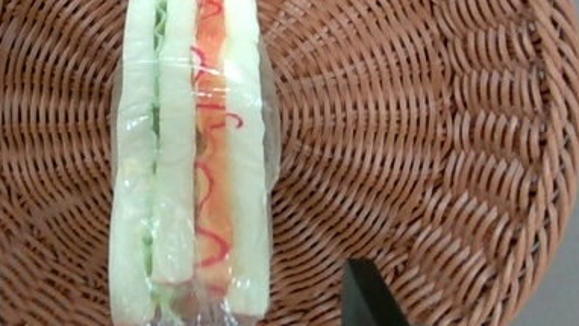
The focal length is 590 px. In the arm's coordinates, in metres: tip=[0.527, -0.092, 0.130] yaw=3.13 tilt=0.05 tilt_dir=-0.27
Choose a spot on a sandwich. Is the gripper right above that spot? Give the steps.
Sandwich: pixel (190, 163)
Spot straight below the gripper: (176, 258)
Offset right in the picture ≈ 0.002 m
Offset up in the picture ≈ 0.022 m
Picture right, in the arm's axes = (cos(yaw), sin(yaw)) = (cos(3.13), sin(3.13)) = (-1.000, 0.012)
Picture up, in the arm's axes = (-sin(yaw), cos(yaw)) = (-0.012, -1.000)
Move = offset right · picture right + offset up · picture up = 0.002 · (-1.000, 0.012) + 0.022 · (-0.012, -1.000) = (-0.002, -0.022) m
New position = tip + move = (0.527, -0.092) + (-0.002, -0.022) = (0.525, -0.114) m
Distance to move = √((-0.002)² + (-0.022)²) = 0.022 m
Lined up (within 0.02 m)? 0.022 ≥ 0.02, so no
